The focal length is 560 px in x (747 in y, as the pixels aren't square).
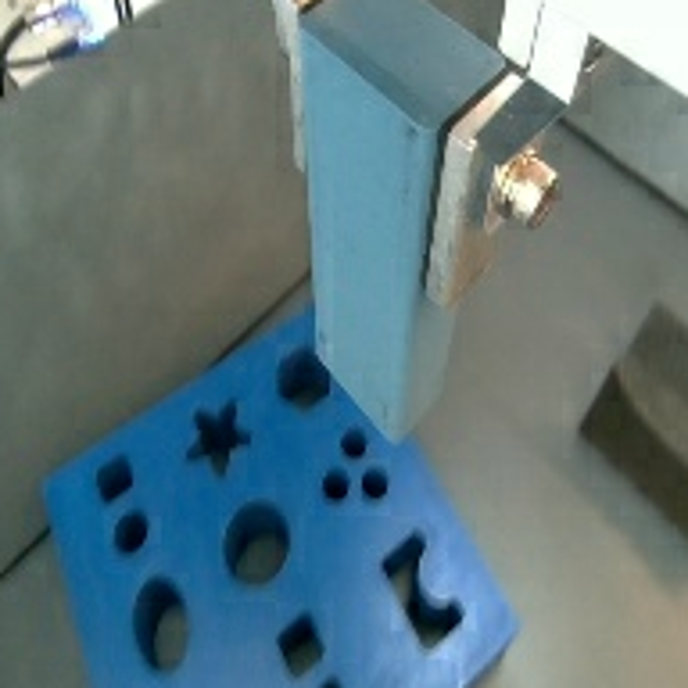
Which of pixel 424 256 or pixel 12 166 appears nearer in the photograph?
pixel 424 256

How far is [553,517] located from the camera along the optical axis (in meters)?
0.419

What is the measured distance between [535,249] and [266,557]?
1.068ft

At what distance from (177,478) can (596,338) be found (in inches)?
14.05

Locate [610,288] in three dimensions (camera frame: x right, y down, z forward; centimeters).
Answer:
(24.5, -3.8, 51.0)

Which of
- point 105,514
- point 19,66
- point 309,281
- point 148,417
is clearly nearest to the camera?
point 105,514

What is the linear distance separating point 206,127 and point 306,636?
300mm

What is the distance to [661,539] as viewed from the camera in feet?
1.351

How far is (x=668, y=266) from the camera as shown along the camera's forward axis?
52.0 centimetres

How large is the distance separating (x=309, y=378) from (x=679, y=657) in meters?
0.297

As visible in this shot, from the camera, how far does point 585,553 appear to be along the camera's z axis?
1.339 feet

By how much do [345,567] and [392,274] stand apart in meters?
0.246

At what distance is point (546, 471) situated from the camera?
17.14 inches

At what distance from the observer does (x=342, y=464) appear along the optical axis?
384 millimetres

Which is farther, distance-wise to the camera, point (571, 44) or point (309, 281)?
point (309, 281)

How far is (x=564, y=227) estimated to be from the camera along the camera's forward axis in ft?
1.779

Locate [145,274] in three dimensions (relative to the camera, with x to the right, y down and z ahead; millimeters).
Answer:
(-154, -41, 436)

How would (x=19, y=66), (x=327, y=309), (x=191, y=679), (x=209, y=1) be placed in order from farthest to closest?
(x=19, y=66)
(x=209, y=1)
(x=191, y=679)
(x=327, y=309)

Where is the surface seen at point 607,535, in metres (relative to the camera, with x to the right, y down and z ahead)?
(0.195, 0.106, 0.414)

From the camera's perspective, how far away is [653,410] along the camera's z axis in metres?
0.452

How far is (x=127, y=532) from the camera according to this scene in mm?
379

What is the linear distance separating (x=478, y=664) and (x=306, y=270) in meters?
0.289
